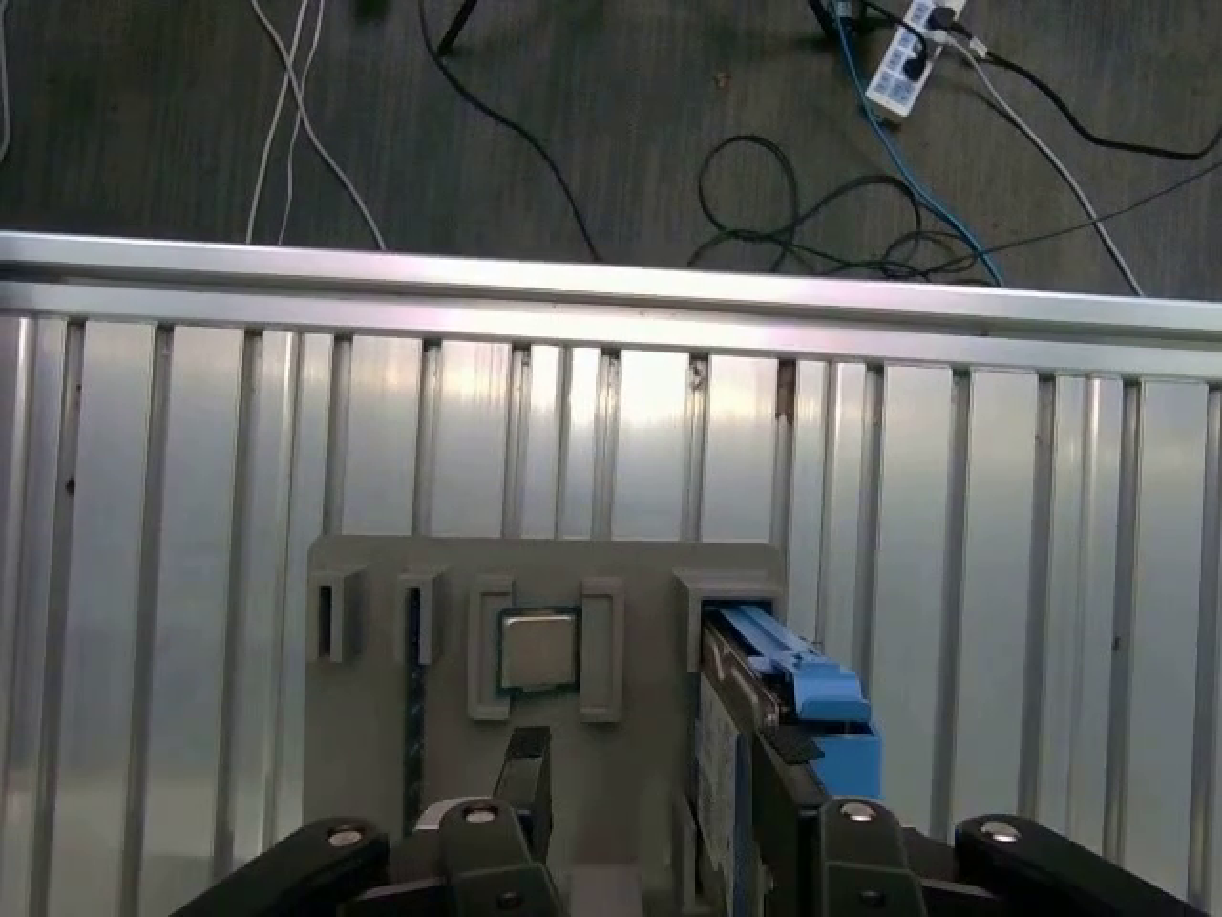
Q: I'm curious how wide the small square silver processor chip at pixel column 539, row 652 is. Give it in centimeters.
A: approximately 3.2 cm
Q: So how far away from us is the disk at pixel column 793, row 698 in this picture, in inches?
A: approximately 7.2 in
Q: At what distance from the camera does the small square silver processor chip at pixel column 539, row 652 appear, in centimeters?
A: approximately 31.9 cm
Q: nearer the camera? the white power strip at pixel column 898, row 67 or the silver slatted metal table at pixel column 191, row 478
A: the silver slatted metal table
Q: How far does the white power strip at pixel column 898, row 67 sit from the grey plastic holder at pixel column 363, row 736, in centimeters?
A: approximately 126.8 cm
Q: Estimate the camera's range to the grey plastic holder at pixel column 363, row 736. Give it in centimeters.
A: approximately 32.6 cm
